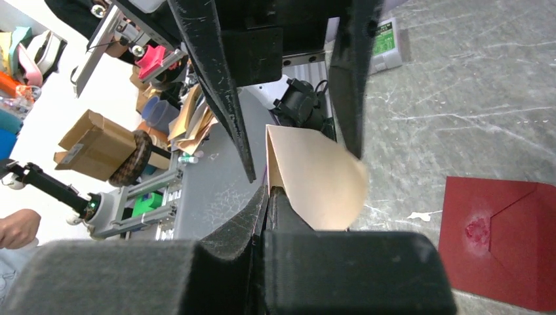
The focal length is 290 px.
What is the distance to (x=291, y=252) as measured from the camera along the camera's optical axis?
3.2 centimetres

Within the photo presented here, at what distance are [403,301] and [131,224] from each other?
100.3 centimetres

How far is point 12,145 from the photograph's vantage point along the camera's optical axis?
203.3cm

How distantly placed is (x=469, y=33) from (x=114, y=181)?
5.198 ft

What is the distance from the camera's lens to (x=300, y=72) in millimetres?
758

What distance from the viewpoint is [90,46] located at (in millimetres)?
747

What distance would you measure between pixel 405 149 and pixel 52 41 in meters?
3.139

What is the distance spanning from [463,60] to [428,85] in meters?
0.074

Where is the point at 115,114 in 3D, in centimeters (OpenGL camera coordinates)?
(-161.5, 40.0, -271.6)

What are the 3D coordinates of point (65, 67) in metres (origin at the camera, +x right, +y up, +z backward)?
(-1.941, 0.785, -2.506)

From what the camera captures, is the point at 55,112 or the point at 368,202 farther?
the point at 55,112

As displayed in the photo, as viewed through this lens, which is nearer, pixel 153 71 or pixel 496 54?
pixel 496 54

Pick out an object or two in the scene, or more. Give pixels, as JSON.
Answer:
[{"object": "bent letter", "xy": [317, 177]}]

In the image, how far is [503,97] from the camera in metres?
0.461

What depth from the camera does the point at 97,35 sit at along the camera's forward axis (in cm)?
75.2

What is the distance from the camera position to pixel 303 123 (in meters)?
0.576

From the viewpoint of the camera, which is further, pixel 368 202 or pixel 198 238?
pixel 198 238

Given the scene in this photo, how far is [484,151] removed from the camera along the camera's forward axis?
444 mm
